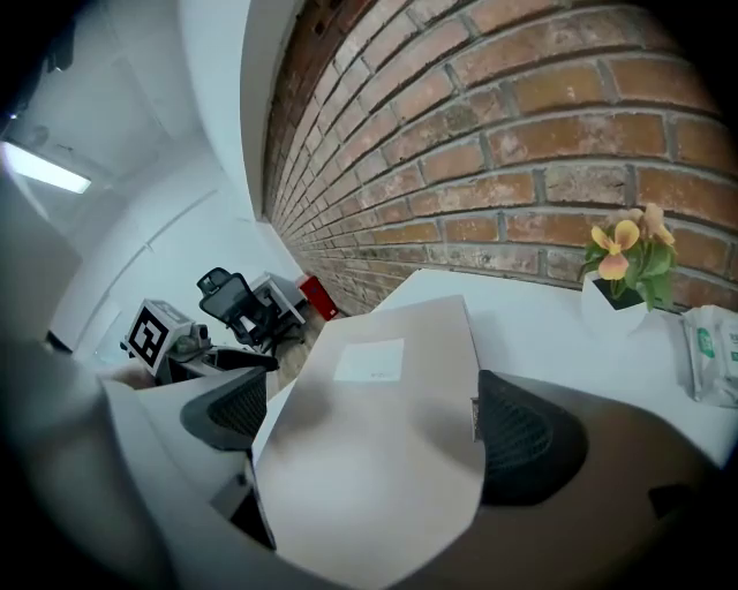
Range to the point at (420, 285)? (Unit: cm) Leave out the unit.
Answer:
39.1
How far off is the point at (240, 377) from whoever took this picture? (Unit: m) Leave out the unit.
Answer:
0.076
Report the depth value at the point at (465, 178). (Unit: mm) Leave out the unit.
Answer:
226
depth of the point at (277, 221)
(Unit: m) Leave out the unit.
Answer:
1.595
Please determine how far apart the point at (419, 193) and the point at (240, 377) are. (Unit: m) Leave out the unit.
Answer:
0.374
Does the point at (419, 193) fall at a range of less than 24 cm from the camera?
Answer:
no
